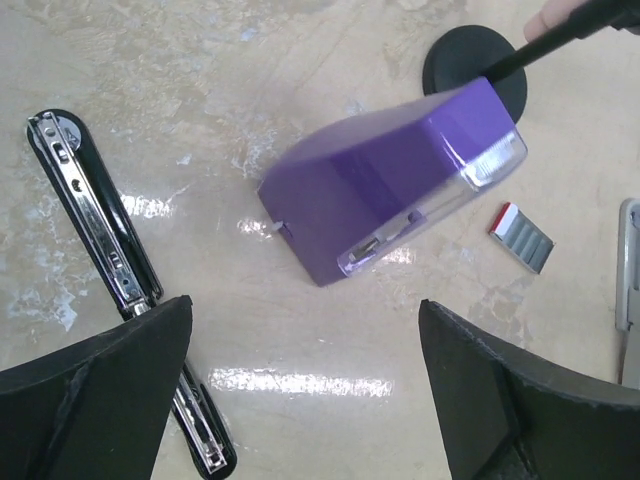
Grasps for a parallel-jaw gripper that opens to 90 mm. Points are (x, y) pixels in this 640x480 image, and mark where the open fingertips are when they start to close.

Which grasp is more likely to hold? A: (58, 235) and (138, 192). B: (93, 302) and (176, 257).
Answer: A

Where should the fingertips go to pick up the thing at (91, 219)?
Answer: [[56, 225], [135, 196]]

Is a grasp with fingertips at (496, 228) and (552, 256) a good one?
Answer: No

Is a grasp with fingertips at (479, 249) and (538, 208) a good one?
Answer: Yes

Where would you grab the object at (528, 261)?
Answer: [[506, 263], [532, 214]]

